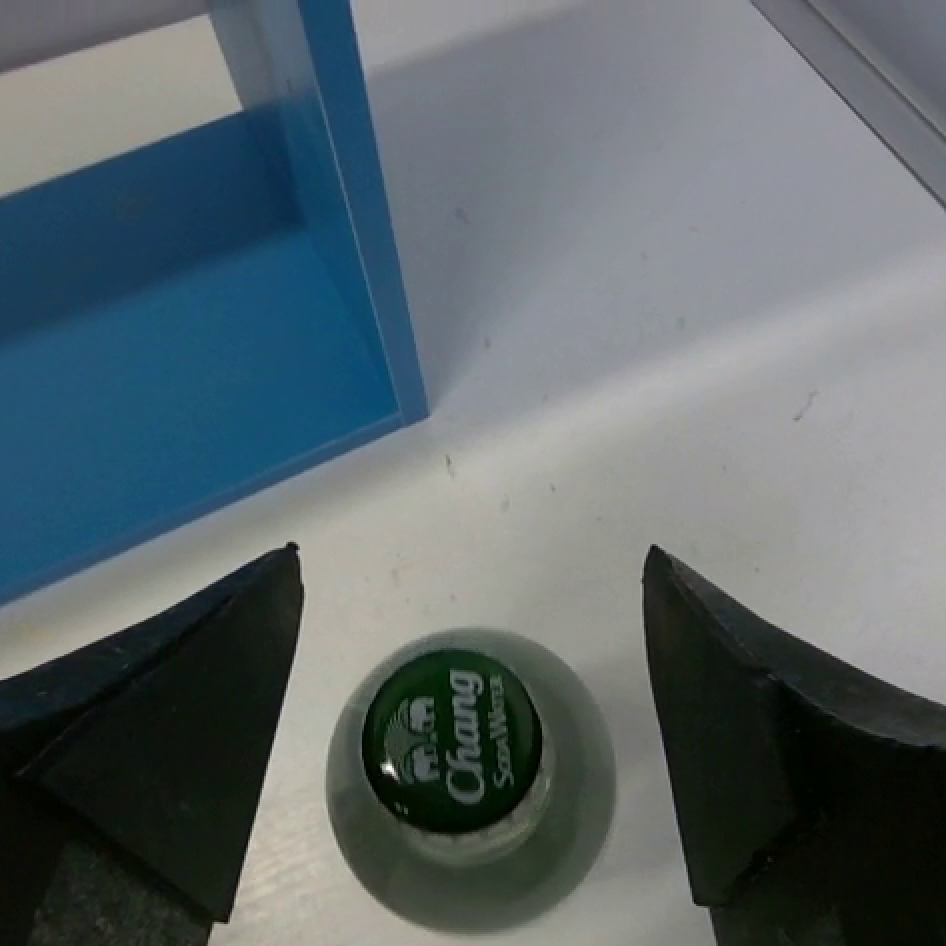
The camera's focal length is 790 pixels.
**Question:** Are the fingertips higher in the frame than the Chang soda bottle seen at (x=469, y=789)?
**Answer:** Yes.

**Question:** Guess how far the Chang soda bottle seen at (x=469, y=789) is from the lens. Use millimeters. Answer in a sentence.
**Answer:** The Chang soda bottle seen at (x=469, y=789) sits 110 mm from the camera.

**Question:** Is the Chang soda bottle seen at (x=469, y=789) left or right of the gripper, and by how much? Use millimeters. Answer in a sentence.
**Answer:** In the left-right direction, the Chang soda bottle seen at (x=469, y=789) is displaced from the claw by 2 mm to the right.

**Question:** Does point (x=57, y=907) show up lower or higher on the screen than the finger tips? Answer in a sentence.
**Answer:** In the image, point (x=57, y=907) appears lower than the finger tips.

